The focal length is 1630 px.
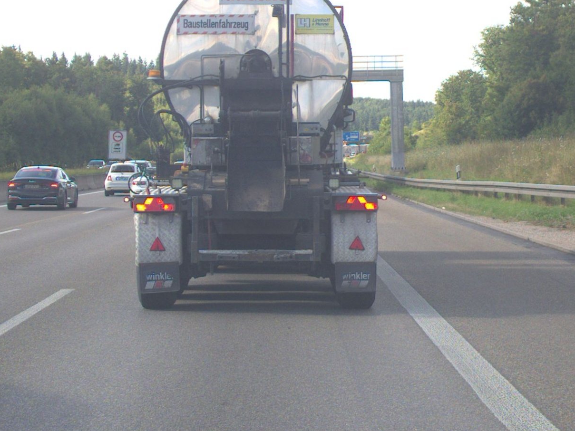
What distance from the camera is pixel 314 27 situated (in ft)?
54.4

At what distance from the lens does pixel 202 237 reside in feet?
52.9

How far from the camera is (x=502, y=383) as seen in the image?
11.2m

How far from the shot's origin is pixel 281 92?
1653 centimetres

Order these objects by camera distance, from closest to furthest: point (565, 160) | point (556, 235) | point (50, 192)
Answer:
point (556, 235)
point (50, 192)
point (565, 160)

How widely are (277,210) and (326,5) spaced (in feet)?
7.27

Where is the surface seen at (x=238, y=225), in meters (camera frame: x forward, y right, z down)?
(16.13, -0.48, 0.10)

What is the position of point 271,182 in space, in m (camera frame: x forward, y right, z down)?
(16.12, -0.16, -0.33)

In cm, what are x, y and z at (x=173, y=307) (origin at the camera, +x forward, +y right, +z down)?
(1631, -114, 91)

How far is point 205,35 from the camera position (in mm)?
16455

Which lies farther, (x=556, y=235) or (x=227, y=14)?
(x=556, y=235)

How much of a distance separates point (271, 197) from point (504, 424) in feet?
21.9

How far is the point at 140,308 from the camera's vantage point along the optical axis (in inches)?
666

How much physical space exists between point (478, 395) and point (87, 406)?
2.53 metres

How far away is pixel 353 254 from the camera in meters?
16.0

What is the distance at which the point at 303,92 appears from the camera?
54.3 feet

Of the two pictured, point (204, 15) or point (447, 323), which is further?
point (204, 15)

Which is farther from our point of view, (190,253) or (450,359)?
(190,253)

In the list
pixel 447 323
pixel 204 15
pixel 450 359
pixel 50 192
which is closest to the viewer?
pixel 450 359

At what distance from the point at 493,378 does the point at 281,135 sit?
5.61 meters

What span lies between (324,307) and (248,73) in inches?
101

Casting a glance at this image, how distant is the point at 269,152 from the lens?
16524mm

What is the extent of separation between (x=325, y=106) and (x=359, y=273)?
5.98 feet
